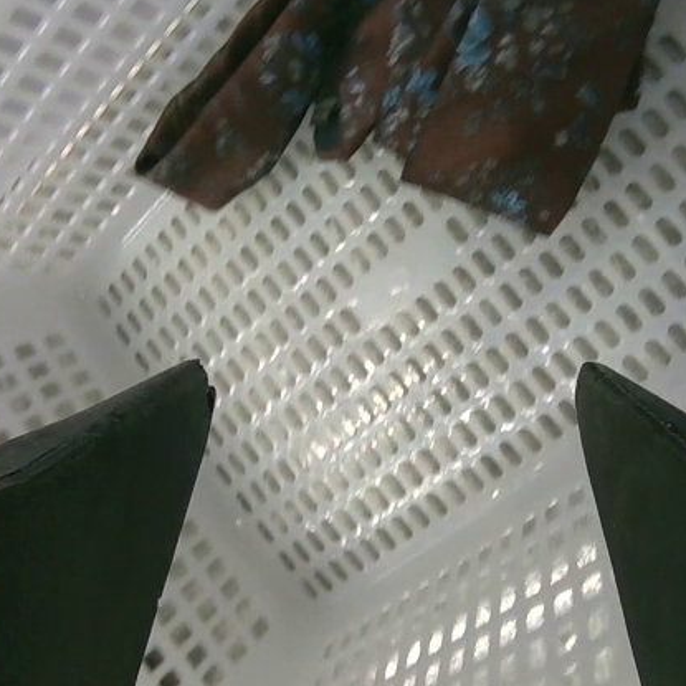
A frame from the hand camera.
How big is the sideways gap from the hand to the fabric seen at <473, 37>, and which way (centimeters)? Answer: Right: 2.0 centimetres
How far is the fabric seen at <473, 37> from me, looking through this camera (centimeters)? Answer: ~16.9 centimetres
